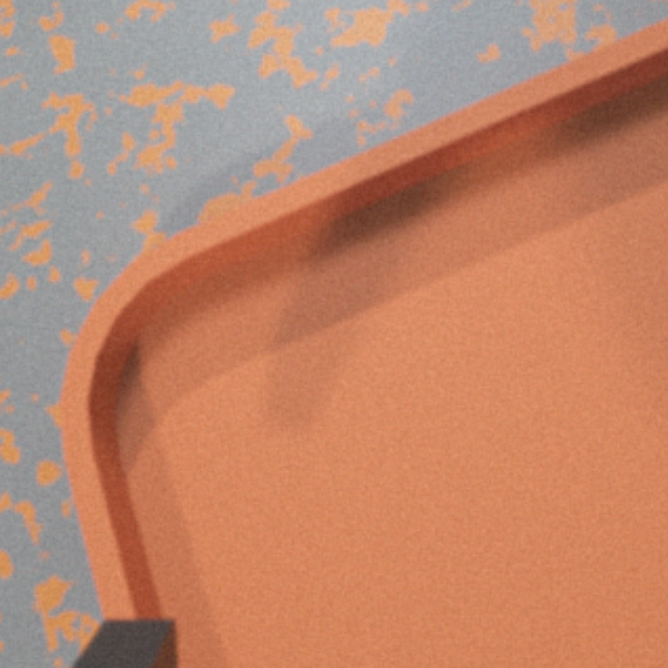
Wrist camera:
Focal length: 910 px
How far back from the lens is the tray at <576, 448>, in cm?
about 10.3 centimetres
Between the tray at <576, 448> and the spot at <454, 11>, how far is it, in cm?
about 6.2 centimetres
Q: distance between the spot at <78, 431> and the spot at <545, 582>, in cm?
about 5.6 centimetres
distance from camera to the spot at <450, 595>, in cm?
about 10.3 centimetres
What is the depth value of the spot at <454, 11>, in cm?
about 12.3 centimetres
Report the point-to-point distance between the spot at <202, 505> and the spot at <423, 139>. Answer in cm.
about 5.1 centimetres
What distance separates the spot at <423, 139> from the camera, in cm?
about 10.8 centimetres
